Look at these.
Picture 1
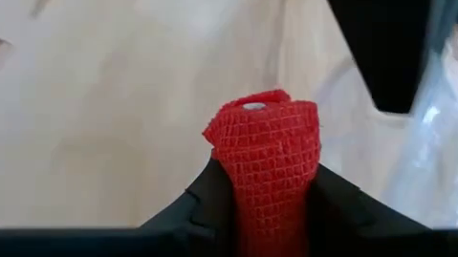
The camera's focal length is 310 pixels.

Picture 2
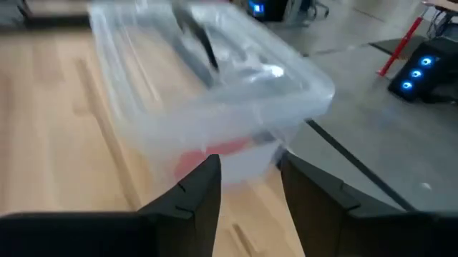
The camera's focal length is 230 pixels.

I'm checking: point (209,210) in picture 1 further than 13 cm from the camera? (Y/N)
N.
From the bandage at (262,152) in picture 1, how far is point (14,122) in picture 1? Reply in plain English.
Roughly 13.0 cm in a straight line.
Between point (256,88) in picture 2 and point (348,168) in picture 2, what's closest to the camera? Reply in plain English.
Closer: point (256,88) in picture 2
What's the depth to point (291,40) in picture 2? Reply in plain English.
Somewhere near 288.3 cm.
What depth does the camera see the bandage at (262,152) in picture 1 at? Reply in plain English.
It's 8.1 cm away.
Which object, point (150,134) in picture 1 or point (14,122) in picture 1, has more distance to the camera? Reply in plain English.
Point (150,134) in picture 1 sits farther back.
